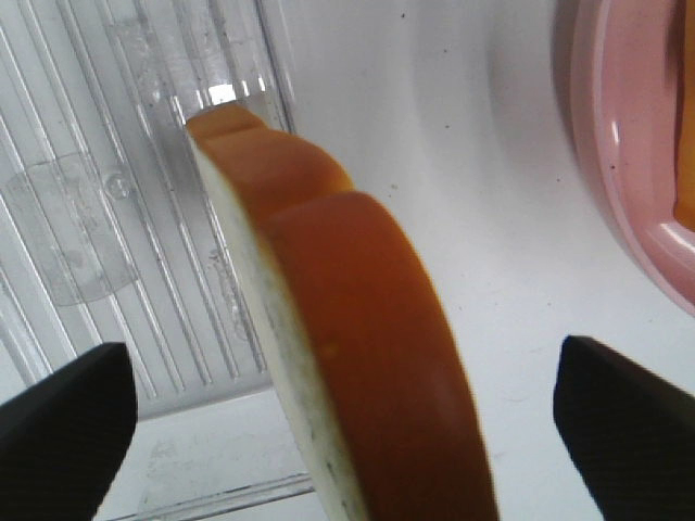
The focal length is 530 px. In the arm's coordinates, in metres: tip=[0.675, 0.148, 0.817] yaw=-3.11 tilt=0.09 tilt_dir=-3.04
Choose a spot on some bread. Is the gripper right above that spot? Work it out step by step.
Bread: at (358, 358)
Where the gripper would land: (321, 242)
Error right in the picture ≈ -0.004 m
Error up in the picture ≈ 0.035 m, after correcting for the viewing angle (in raw pixels, the point is below the landing spot)
Picture right, in the arm's axes = (cos(yaw), sin(yaw)) = (cos(-3.11), sin(-3.11)) = (-1.000, -0.032)
Picture up, in the arm's axes = (-sin(yaw), cos(yaw)) = (0.032, -1.000)
Move = error right * picture right + error up * picture up = -0.004 * (-1.000, -0.032) + 0.035 * (0.032, -1.000) = (0.005, -0.035) m
Goal = tip + move = (0.675, 0.148) + (0.005, -0.035) = (0.680, 0.113) m
Length of the move = sqrt(0.005^2 + (-0.035)^2) = 0.035 m
Lined up (within 0.02 m)? 0.035 >= 0.02, so no
